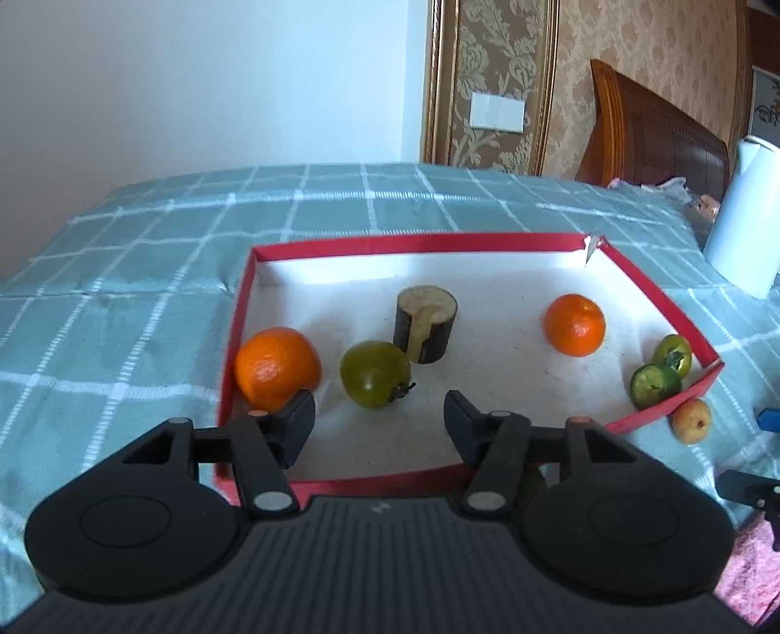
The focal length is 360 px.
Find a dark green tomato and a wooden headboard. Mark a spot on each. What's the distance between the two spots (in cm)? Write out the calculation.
Dark green tomato: pixel (375, 370), depth ≈ 16.7 cm
Wooden headboard: pixel (643, 139), depth ≈ 94.2 cm
Offset in the image plane ≈ 114.2 cm
Depth offset = 94.2 - 16.7 = 77.5 cm
Total distance = sqrt(offset in the image plane^2 + depth offset^2) = sqrt(114.2^2 + 77.5^2) = 138.0 cm
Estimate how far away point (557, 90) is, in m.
0.85
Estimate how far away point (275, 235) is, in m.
0.35
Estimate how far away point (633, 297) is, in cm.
26.5
